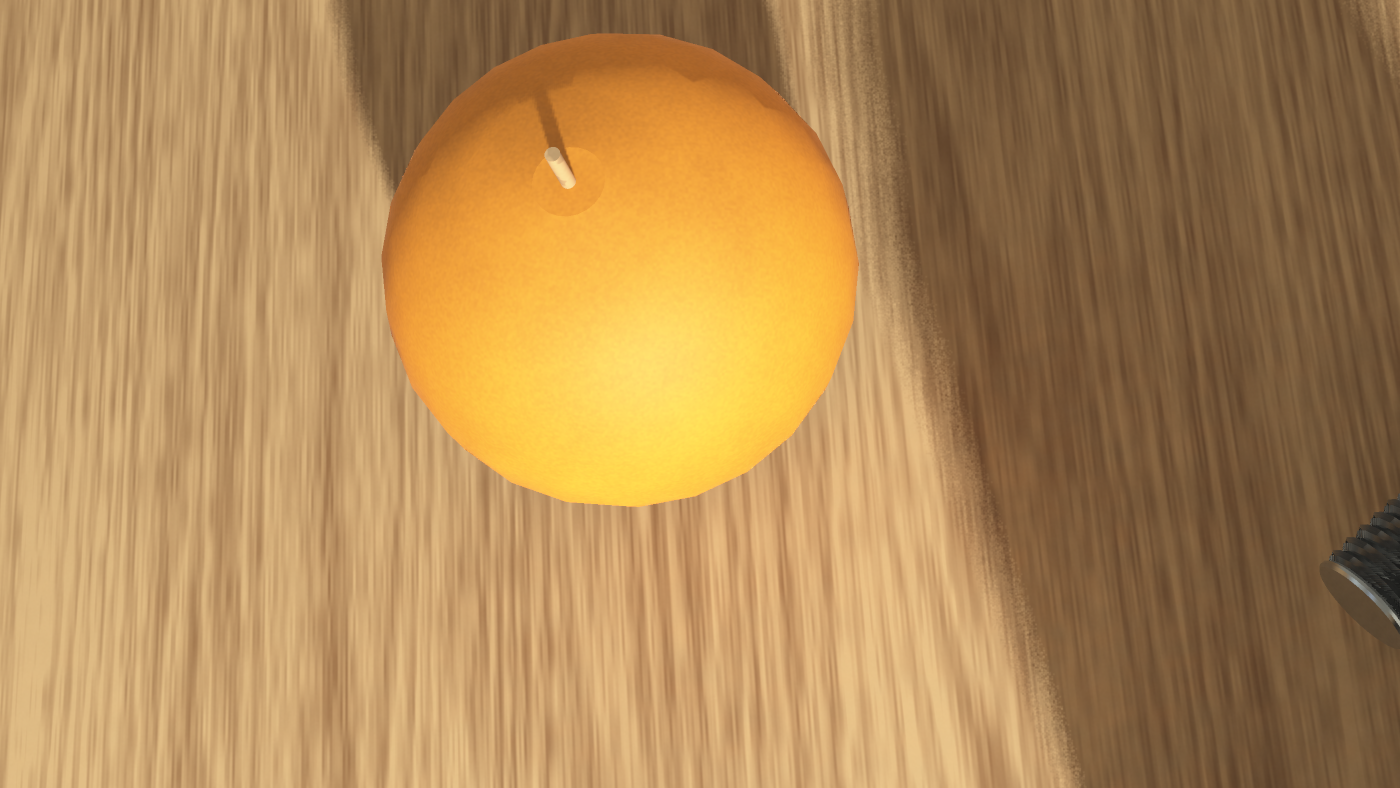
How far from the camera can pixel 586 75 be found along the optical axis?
320 millimetres

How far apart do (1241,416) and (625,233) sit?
4.94 inches

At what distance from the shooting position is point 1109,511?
35.5 cm

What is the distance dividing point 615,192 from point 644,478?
49mm

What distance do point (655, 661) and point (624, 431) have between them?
64 mm

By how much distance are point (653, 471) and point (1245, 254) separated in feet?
0.409

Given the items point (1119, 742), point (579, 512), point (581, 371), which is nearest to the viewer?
point (581, 371)

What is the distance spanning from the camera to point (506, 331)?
310mm

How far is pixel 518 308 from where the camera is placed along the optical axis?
0.309 m

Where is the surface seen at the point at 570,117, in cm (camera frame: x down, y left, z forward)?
(-4.5, 2.1, 31.4)

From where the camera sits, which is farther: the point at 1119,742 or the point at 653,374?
the point at 1119,742

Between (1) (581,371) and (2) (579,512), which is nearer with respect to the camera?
(1) (581,371)

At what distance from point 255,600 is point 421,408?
49 millimetres

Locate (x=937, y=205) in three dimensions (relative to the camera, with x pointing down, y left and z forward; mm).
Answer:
(-37, -47, 380)

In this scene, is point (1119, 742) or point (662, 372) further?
point (1119, 742)

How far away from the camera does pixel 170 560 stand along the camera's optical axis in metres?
0.386

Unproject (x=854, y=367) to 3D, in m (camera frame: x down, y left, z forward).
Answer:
(-0.005, -0.030, 0.373)

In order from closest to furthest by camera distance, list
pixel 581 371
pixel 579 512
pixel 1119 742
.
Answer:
pixel 581 371, pixel 1119 742, pixel 579 512

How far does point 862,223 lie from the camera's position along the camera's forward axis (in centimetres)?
38.2

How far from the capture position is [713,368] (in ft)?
1.022

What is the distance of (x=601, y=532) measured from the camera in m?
0.372

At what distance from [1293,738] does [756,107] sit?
0.143 metres

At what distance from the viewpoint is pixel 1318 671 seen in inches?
13.38
